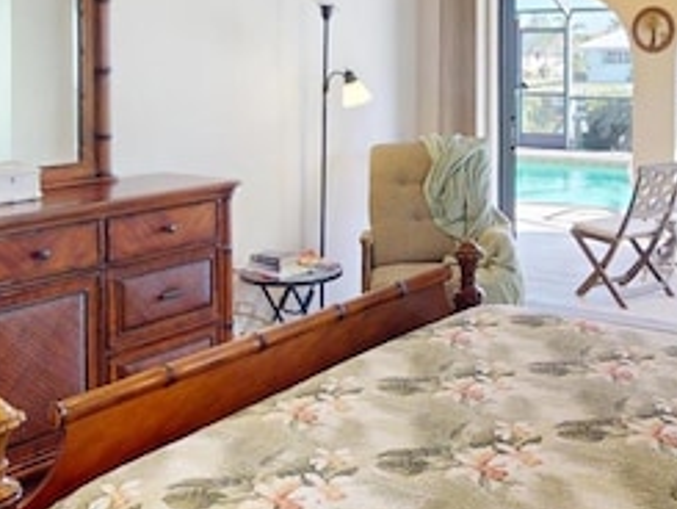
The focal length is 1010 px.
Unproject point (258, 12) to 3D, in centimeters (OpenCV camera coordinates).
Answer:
(-36, -112, 468)

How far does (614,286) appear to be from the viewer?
6.06 meters

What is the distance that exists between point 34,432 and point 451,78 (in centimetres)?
302

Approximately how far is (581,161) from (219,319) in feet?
18.0

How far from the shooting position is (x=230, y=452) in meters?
1.86

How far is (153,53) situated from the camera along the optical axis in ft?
13.9

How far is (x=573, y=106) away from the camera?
334 inches

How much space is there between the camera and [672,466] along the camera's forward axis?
1735 millimetres

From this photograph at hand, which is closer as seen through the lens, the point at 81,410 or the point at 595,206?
the point at 81,410

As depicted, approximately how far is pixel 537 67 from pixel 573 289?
2836mm

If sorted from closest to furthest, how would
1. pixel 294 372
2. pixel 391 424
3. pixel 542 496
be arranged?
pixel 542 496
pixel 391 424
pixel 294 372

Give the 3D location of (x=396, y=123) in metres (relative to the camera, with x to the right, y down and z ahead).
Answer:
(0.33, -0.74, 5.60)

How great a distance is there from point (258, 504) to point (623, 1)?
754 centimetres

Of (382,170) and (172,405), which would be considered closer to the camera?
(172,405)

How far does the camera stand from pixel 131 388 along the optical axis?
197 centimetres

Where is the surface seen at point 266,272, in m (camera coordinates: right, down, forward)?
(-0.29, 0.07, 4.44)

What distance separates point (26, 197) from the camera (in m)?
3.64

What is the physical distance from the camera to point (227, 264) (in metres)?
4.08

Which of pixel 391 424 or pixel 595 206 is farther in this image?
pixel 595 206

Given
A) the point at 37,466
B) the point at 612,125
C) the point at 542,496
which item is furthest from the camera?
the point at 612,125

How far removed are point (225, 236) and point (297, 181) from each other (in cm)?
105

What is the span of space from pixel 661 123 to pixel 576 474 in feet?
23.5

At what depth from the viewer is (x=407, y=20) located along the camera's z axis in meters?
5.55
